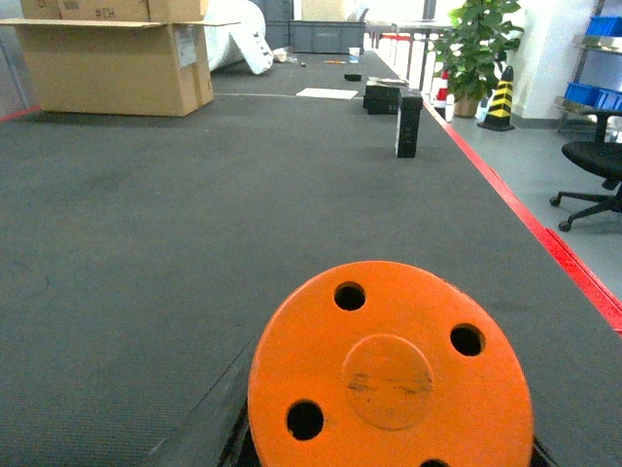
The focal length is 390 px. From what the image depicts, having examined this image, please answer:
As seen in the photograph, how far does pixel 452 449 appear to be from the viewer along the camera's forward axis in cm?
6.1

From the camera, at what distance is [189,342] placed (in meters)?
0.389

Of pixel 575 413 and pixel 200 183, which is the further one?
pixel 200 183

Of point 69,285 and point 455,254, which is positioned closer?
point 69,285

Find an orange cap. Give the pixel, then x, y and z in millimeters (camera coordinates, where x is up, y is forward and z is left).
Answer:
(389,375), at (-22, 64, -12)

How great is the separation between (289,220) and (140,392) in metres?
0.340

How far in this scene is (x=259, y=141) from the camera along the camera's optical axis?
972 millimetres

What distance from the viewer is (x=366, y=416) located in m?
0.062

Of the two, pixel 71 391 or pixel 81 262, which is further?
pixel 81 262

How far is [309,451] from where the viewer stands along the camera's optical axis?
0.198ft

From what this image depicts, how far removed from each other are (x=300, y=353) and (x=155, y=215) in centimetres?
61.4

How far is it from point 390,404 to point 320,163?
803 millimetres

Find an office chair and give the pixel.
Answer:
[600, 156]

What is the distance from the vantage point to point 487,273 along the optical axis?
0.502 meters

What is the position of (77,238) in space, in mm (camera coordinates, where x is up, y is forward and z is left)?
(5, 557, 343)

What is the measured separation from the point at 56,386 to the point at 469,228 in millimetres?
557

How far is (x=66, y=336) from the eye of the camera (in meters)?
0.394

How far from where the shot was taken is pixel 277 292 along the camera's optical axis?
45.8cm

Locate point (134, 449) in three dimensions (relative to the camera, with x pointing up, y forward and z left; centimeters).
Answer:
(-15.9, 30.0, 14.1)
